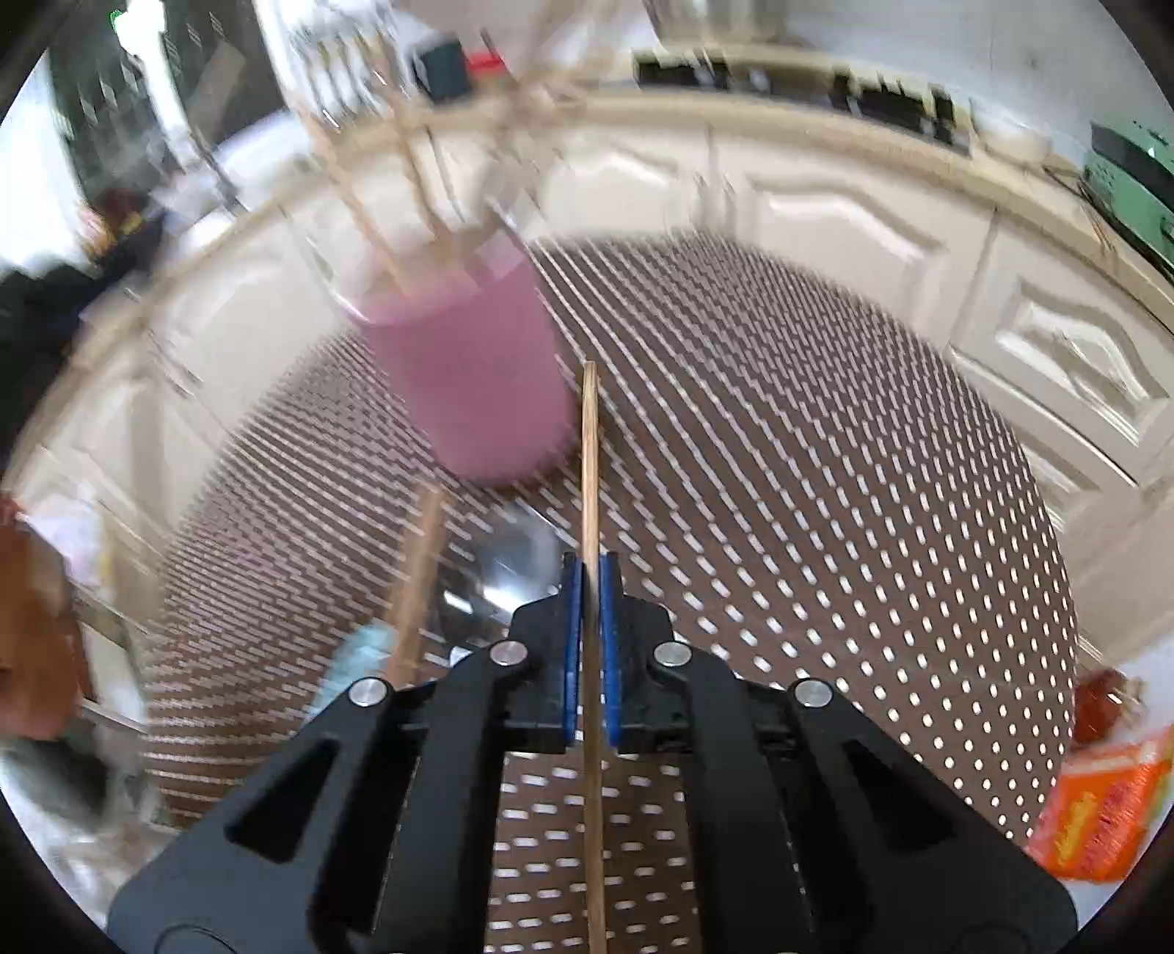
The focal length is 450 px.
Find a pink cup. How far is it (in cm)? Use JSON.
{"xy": [467, 346], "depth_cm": 15.1}
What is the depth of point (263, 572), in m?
0.197
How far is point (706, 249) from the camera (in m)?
0.324
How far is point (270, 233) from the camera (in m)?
0.746
